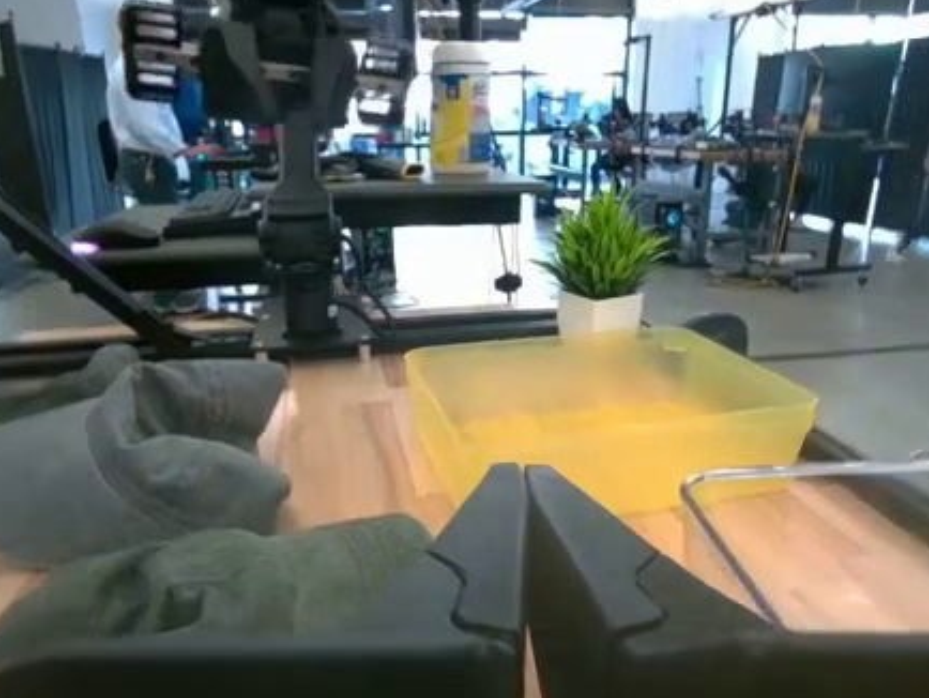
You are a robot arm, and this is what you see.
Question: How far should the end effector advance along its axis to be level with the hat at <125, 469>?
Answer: 0.253 m.

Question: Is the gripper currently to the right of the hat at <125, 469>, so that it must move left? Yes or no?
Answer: Yes.

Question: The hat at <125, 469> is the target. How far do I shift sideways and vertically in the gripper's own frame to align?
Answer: Left by 0.202 m, then down by 0.132 m.

